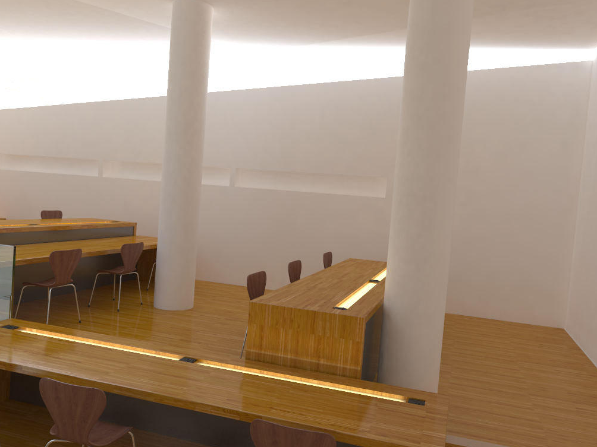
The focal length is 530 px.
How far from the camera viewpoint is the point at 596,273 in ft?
16.4

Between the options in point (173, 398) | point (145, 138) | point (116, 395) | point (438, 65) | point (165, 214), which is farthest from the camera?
point (145, 138)

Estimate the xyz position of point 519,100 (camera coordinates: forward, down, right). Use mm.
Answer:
(6270, -1464, 2636)

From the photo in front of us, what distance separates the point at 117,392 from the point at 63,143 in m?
6.44

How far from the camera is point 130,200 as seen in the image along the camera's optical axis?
26.0ft

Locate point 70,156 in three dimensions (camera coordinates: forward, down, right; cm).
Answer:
(821, -104, -355)

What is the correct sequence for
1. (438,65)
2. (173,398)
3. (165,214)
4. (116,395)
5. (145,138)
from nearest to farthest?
(173,398) < (438,65) < (116,395) < (165,214) < (145,138)

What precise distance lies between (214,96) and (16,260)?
3896 millimetres

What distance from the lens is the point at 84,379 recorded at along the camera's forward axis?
2874mm

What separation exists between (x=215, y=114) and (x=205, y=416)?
491cm

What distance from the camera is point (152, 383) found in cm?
288

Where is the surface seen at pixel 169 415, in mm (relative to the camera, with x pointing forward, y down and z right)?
(3552, 1294, -867)

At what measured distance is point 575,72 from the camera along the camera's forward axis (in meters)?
6.08

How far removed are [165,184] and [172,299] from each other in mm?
1226

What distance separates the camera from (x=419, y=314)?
3.52 meters

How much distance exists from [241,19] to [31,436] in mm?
4588

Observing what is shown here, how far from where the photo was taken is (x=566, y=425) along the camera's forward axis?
10.9ft

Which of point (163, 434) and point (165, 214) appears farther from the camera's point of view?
point (165, 214)

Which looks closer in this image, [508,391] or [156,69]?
[508,391]

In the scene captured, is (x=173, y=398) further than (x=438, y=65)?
No

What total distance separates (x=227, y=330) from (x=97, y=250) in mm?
1607

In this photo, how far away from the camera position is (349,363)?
323 cm

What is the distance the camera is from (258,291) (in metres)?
4.14
